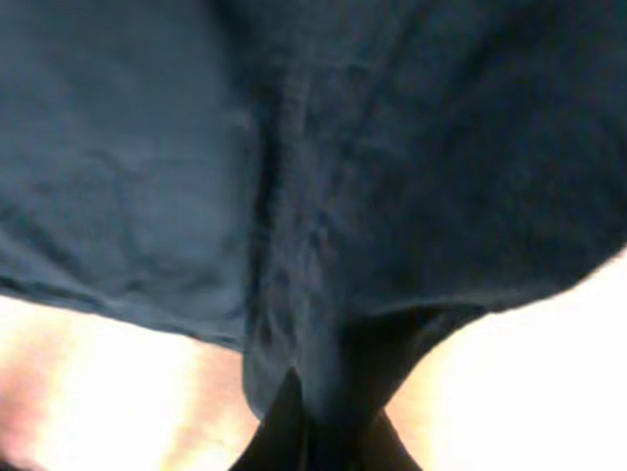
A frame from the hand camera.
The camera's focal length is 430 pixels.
The distance from the camera to the spot at pixel x=299, y=432 is 0.06 metres.
The distance from the camera to the spot at pixel x=160, y=141 is 0.22 metres.
The distance from the camera to the spot at pixel x=611, y=41 is 0.14 metres.
The distance from the camera to the spot at pixel x=205, y=226 is 0.23 metres.
The distance from the camera to the spot at pixel x=534, y=313 is 0.18 metres.
The distance from the camera to the spot at pixel x=207, y=257 is 0.24 metres.
The image puts the spot at pixel x=112, y=50 at a depth of 0.21 metres.
The Euclidean distance from the spot at pixel x=160, y=141 to the spot at pixel x=534, y=313 measures 0.20 metres.
